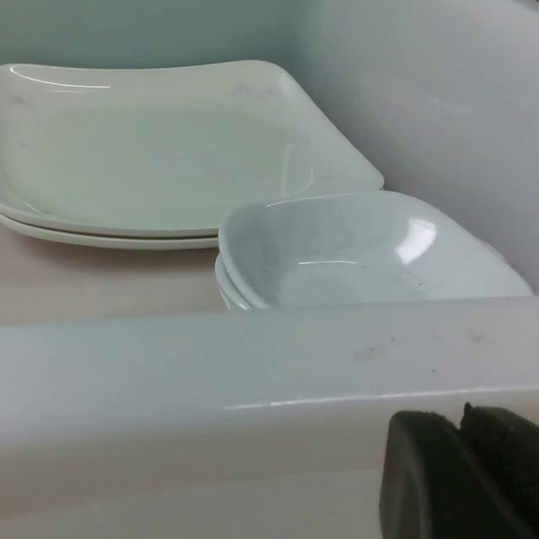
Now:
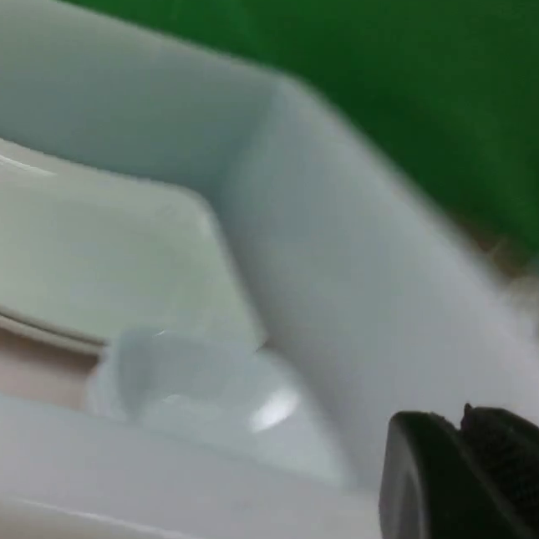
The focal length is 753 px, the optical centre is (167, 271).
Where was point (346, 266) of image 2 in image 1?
[453, 77]
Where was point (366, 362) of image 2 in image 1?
[503, 171]
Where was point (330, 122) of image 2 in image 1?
out of view
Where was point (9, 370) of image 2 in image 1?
[135, 286]
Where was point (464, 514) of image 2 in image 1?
on the gripper
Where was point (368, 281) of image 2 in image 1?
[483, 84]
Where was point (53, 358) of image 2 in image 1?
[173, 264]
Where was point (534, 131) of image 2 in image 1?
out of view
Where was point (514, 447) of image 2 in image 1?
on the gripper
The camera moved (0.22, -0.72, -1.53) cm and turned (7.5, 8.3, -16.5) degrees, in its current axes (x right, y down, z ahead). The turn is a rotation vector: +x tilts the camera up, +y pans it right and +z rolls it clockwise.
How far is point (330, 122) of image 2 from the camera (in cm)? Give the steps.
In image 1: out of view, so can't triangulate
Depth by eye ≈ 49.7 cm
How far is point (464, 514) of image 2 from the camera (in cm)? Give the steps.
In image 1: it moves with the camera, so can't triangulate
Depth by eye ≈ 9.0 cm
